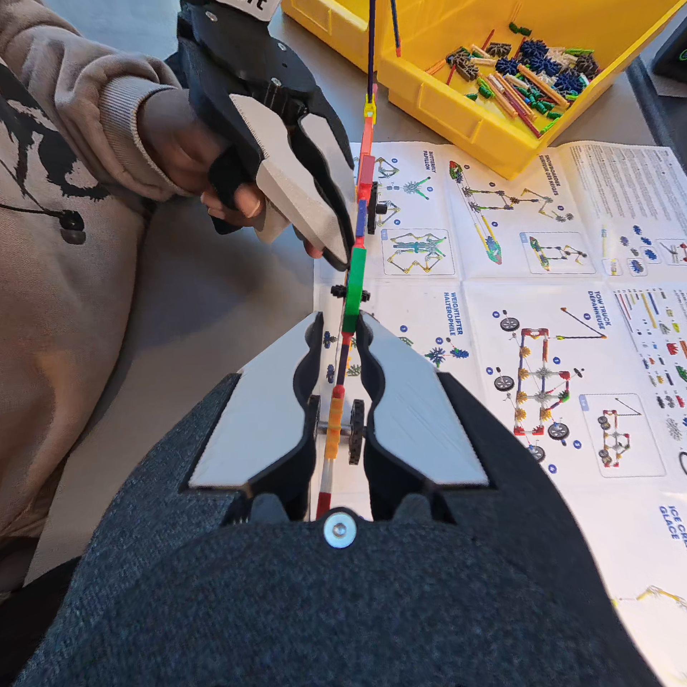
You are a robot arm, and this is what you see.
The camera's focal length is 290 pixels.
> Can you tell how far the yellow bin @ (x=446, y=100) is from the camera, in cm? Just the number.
29.9
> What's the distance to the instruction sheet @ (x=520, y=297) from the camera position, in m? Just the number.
0.277
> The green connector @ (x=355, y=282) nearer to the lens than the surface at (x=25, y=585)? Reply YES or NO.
YES
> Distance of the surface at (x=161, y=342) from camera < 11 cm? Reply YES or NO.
NO
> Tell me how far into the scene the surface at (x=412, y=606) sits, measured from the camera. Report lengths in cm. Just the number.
4.3
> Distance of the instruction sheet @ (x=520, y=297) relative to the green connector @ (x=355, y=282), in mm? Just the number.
221
